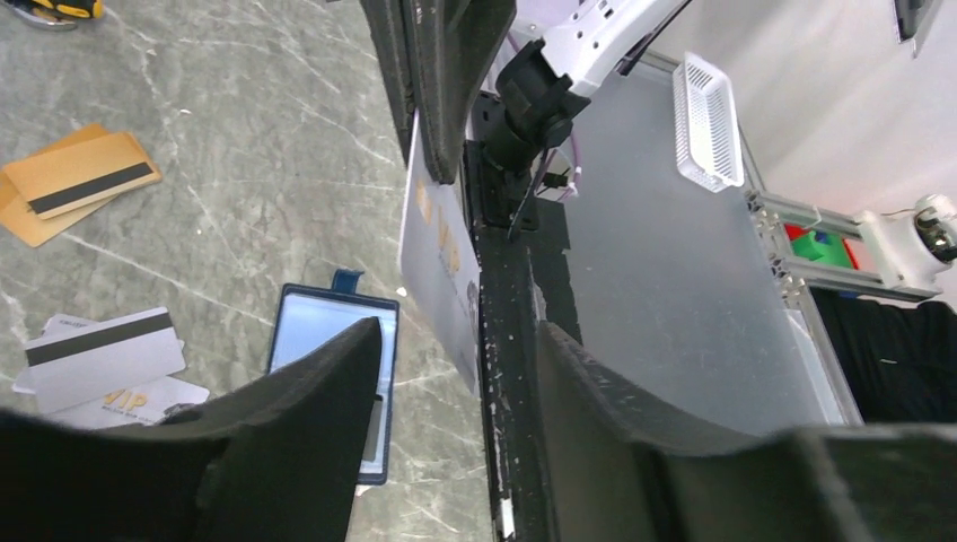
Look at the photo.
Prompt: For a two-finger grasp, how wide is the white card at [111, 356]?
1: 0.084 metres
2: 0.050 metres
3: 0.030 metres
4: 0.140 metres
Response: 2

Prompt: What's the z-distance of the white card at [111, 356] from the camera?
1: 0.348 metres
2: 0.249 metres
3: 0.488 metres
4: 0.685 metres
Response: 1

